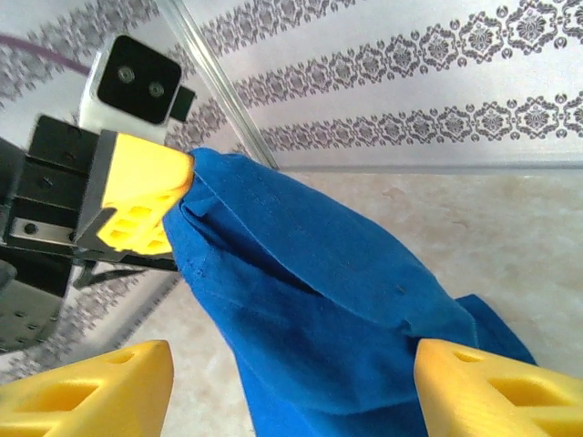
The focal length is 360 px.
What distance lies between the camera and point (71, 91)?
66.1cm

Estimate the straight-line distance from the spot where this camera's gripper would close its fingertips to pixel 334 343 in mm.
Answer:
71

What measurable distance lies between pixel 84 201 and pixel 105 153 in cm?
2.6

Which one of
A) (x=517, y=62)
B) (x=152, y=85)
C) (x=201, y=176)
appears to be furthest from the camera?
(x=517, y=62)

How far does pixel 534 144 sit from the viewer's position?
55.0 centimetres

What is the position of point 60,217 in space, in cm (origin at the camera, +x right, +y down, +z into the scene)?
(-12.1, -0.3, 18.5)

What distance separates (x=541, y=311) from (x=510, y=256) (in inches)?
3.44

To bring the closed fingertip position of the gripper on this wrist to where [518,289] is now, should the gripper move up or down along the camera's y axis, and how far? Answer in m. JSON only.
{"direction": "down", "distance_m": 0.044}

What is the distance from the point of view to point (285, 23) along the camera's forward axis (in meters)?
0.658

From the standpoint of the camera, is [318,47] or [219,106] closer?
[318,47]

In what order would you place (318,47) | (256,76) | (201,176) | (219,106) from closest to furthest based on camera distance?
1. (201,176)
2. (318,47)
3. (256,76)
4. (219,106)

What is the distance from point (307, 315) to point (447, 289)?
372mm

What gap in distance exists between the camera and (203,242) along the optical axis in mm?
146

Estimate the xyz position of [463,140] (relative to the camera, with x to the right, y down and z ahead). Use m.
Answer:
(0.297, -0.142, 0.618)

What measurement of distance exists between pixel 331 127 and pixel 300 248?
68.5cm

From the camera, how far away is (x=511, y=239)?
1.567 ft

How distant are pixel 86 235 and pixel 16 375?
0.696 metres

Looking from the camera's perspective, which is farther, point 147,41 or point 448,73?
point 147,41

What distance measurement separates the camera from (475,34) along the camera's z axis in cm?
49.3

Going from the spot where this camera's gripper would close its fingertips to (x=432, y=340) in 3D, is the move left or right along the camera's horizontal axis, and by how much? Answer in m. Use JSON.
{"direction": "right", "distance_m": 0.033}

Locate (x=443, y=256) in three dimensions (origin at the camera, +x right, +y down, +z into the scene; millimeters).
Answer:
(216, 48, 509)

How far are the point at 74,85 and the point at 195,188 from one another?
2.221 feet

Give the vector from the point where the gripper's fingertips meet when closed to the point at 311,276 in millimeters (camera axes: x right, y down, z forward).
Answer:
(7, -15, 41)

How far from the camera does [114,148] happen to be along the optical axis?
150mm

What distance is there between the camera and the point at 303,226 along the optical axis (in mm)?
143

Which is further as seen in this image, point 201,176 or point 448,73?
point 448,73

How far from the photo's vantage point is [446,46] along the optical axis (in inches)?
20.79
